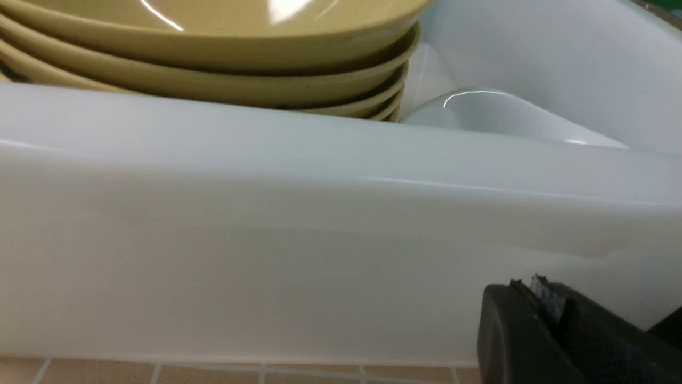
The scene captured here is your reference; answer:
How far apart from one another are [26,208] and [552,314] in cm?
11.7

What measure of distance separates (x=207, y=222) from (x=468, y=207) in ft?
0.209

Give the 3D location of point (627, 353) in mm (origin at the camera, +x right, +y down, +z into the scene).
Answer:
(51, 28, 86)

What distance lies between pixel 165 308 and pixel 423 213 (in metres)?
0.109

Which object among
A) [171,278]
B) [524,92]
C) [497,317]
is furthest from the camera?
[524,92]

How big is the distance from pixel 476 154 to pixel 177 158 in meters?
0.076

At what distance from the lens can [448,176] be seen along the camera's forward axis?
4.76 inches

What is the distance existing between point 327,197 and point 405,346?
5.09 inches

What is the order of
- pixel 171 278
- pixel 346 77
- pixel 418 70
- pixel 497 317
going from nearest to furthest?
pixel 497 317
pixel 171 278
pixel 346 77
pixel 418 70

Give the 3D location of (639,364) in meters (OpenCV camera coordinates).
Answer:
(0.051, 0.029, 0.083)

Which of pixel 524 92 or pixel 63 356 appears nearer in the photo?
pixel 63 356

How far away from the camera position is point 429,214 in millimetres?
119

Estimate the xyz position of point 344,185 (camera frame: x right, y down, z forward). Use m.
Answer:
(0.000, -0.003, 0.112)

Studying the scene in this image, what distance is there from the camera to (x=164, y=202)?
10.8cm

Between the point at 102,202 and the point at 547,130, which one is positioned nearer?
the point at 102,202

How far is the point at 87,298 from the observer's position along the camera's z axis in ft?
0.552

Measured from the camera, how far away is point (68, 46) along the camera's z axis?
16.4cm

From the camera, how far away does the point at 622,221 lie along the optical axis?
0.421ft

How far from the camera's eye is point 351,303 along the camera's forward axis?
18.1 centimetres

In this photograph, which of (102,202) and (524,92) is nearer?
(102,202)

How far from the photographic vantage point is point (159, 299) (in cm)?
17.1

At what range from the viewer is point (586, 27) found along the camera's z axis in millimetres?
332

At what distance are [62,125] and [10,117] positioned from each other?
11mm
